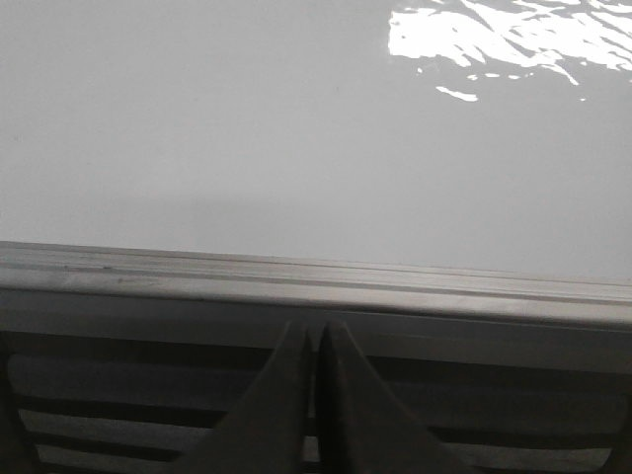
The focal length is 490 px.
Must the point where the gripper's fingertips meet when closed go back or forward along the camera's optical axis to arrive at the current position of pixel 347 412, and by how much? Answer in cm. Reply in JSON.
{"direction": "back", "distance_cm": 4.0}

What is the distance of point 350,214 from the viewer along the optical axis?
215 mm

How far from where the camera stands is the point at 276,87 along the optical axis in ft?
0.730

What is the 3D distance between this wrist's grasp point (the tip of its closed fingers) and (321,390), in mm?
17

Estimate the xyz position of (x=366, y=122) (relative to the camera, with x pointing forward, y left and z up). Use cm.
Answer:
(21.8, -2.3, 4.2)

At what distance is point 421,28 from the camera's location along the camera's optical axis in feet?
0.725

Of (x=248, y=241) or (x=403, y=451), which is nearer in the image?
(x=403, y=451)

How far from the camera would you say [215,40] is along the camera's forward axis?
0.225m

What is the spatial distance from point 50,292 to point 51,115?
81 mm

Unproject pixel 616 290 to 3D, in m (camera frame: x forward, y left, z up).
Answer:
(0.206, -0.126, -0.031)

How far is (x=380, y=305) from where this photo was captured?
0.676 feet

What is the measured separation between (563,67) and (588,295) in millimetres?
99

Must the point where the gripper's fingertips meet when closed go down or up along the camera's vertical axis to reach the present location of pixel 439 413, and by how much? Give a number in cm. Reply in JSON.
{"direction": "down", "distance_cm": 9.4}

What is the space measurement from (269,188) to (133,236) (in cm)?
6.4

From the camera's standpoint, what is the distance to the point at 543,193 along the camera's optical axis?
21.1 centimetres

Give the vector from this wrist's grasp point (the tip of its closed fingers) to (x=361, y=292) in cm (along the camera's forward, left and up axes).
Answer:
(9.4, -2.0, 0.0)

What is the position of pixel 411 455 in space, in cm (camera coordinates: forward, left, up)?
(6.5, -1.2, -3.1)

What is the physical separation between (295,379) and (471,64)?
179 mm

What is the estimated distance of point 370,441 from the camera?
6.8 cm

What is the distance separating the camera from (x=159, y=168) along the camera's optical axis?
221 mm

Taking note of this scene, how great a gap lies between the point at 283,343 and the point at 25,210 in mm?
177

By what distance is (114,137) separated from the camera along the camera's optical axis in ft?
0.730

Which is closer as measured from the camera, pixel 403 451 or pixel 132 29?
pixel 403 451

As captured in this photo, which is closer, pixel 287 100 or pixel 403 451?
pixel 403 451

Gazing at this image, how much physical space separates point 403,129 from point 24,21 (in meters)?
0.183
